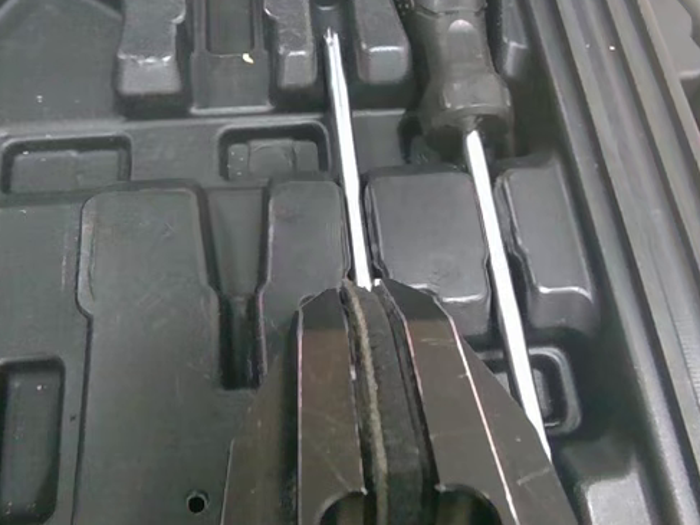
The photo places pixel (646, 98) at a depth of 4.6 in.
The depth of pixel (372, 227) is 4.4 in.
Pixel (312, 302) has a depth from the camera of 3.5 in.
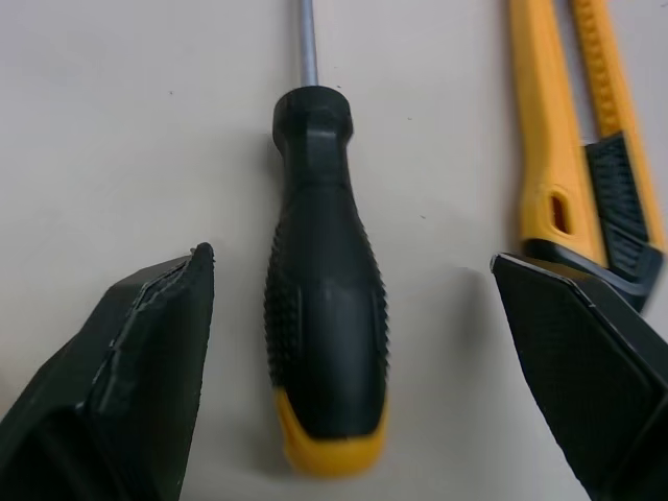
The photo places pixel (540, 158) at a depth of 4.6 in.
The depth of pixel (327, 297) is 3.1 in.
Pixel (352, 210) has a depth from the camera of 3.7 in.
